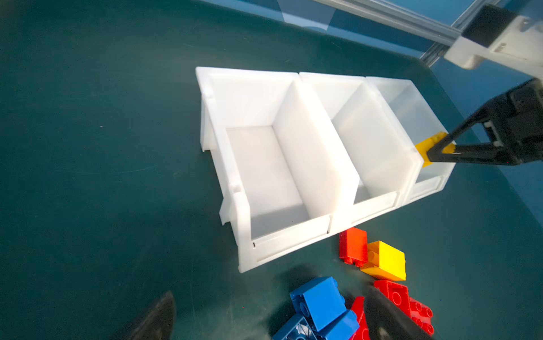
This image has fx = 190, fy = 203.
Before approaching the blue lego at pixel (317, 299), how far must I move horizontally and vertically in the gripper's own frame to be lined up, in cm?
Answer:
The alignment correction needed for the blue lego at pixel (317, 299) in the tool frame is 4.9 cm right and 8.7 cm down.
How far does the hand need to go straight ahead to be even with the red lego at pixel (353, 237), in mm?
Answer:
About 122 mm, forward only.
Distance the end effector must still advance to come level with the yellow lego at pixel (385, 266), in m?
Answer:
The yellow lego at pixel (385, 266) is 0.093 m ahead.
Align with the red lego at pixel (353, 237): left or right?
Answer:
right
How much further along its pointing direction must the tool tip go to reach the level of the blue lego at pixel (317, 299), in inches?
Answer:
2.1 in along the approach axis.
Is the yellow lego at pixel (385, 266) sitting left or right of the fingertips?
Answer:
Should be right.
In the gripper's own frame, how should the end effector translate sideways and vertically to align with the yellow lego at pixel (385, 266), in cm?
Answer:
In the gripper's own frame, pointing the fingers straight at the yellow lego at pixel (385, 266) calls for a shift of 13.8 cm right and 9.1 cm down.
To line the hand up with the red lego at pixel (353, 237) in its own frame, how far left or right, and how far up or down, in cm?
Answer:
To line the gripper up with the red lego at pixel (353, 237) in its own frame, it should move 11.0 cm right and 7.7 cm down.
